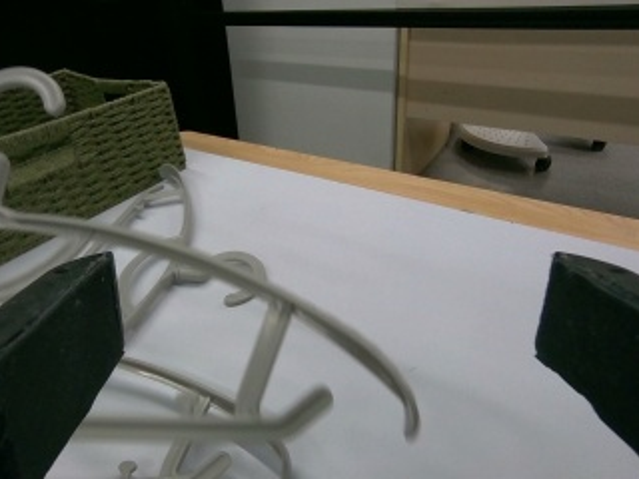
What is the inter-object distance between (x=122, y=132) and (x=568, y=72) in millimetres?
1249

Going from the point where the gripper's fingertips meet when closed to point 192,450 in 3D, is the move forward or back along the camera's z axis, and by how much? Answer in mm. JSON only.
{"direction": "forward", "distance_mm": 145}

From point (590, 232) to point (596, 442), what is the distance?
9.99 inches

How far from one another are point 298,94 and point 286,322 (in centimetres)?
148.2

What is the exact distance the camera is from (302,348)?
322 mm

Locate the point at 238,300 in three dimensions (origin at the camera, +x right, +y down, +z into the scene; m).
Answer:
(-0.069, 0.052, 0.365)

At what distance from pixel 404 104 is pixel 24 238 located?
135.8 cm

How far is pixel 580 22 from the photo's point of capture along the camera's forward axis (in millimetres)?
918

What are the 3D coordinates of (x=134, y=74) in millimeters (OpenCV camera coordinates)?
(-590, -526, 1341)

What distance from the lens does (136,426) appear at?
0.268 metres

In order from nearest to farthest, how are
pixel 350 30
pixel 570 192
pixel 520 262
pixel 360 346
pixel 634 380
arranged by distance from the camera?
pixel 634 380, pixel 360 346, pixel 520 262, pixel 350 30, pixel 570 192

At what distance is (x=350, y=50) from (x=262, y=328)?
1.388 m

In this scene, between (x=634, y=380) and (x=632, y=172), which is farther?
(x=632, y=172)

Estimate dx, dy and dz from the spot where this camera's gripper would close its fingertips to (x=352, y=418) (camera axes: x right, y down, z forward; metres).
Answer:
(0.019, 0.105, 0.160)

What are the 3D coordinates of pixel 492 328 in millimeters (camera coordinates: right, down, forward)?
(127, 66, 329)

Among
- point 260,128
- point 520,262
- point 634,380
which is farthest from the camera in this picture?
point 260,128

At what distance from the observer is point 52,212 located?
457mm

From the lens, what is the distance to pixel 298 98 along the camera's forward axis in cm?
168.9

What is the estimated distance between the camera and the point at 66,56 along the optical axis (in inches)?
43.68

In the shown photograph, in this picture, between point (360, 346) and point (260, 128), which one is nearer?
point (360, 346)

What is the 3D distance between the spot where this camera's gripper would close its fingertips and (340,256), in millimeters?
301

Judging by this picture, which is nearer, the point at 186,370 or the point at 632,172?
the point at 186,370

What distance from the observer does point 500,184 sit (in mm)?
1741

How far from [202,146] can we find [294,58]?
1.066m

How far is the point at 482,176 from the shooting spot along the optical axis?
5.948 feet

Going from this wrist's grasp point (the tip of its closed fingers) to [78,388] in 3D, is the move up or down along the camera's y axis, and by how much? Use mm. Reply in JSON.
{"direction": "down", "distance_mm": 20}

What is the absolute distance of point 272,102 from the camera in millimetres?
1752
